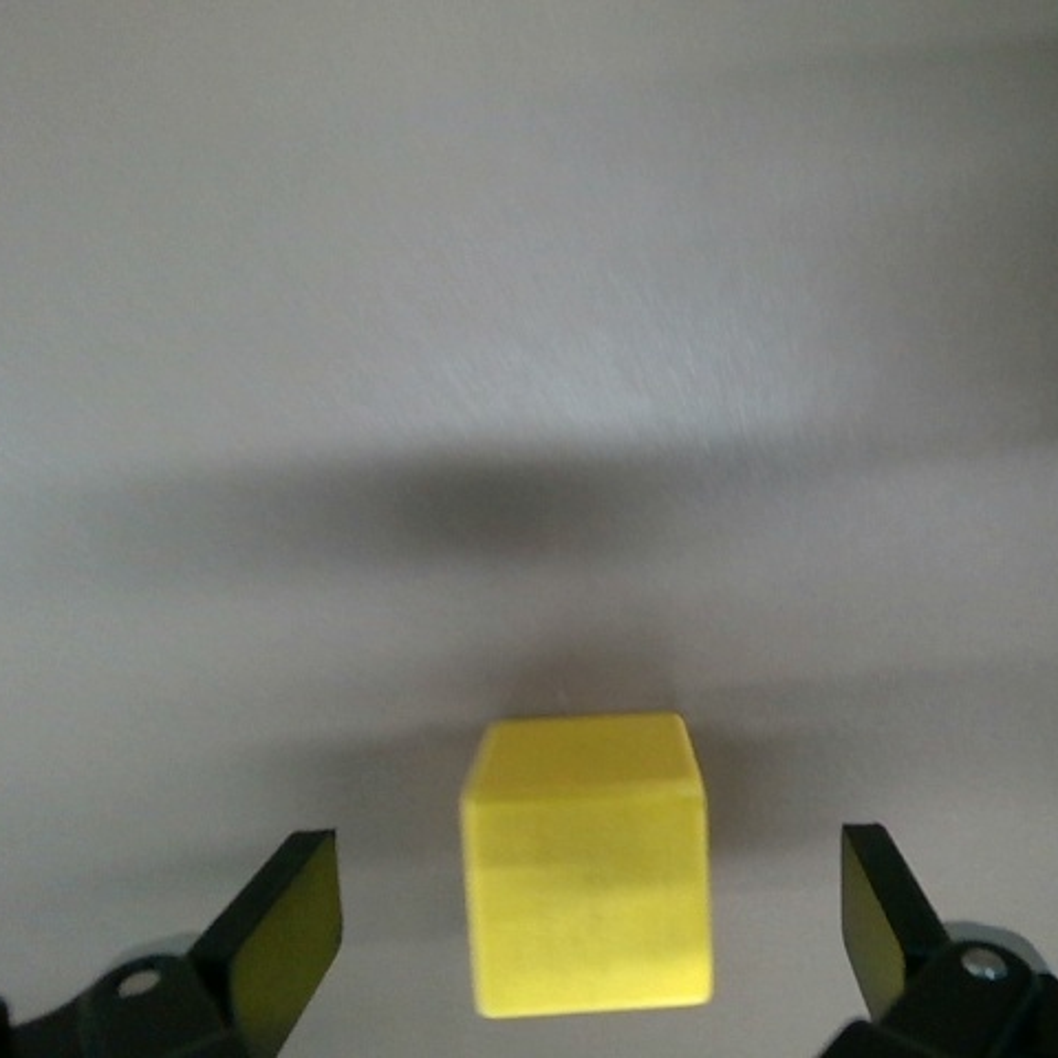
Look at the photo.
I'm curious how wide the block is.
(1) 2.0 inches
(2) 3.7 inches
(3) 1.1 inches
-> (1) 2.0 inches
